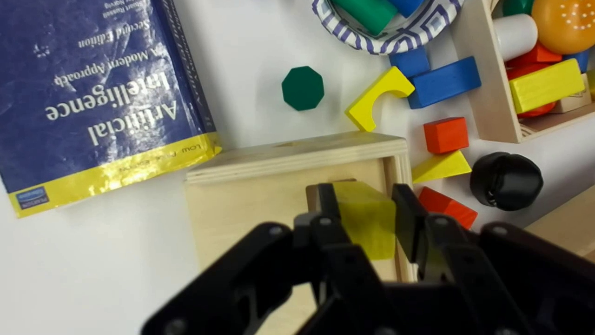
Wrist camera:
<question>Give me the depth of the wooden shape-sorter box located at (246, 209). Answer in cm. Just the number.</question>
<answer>22.8</answer>
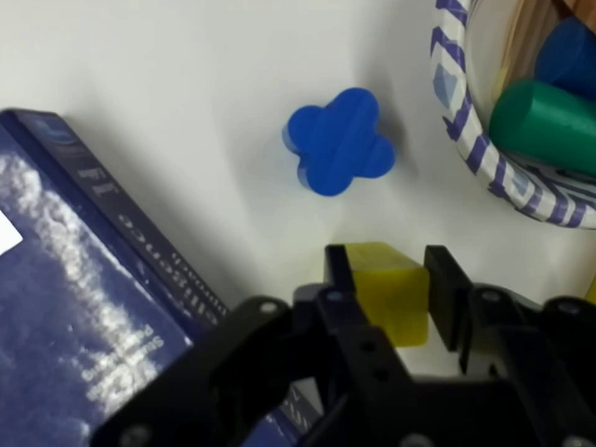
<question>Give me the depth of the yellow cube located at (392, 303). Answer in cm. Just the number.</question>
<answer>16.2</answer>
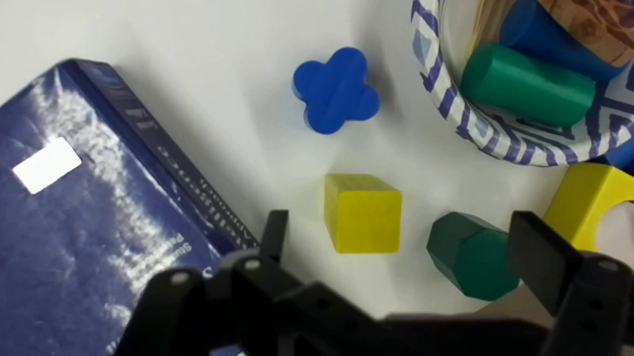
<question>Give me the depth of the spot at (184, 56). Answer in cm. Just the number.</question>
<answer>22.8</answer>
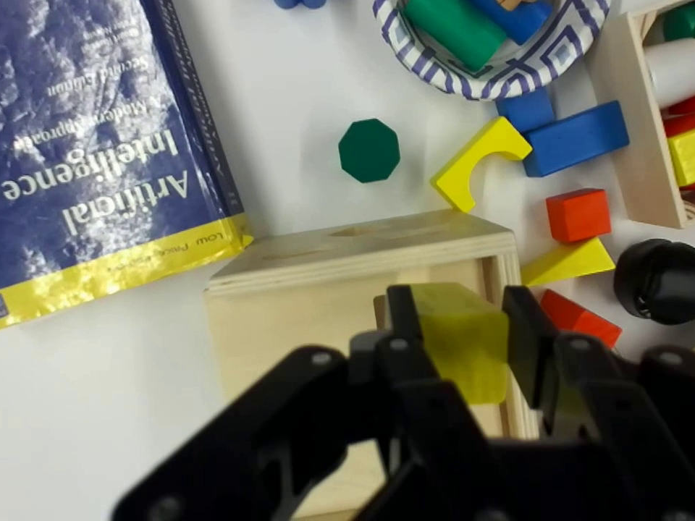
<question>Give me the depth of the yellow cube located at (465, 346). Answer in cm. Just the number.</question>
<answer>15.9</answer>
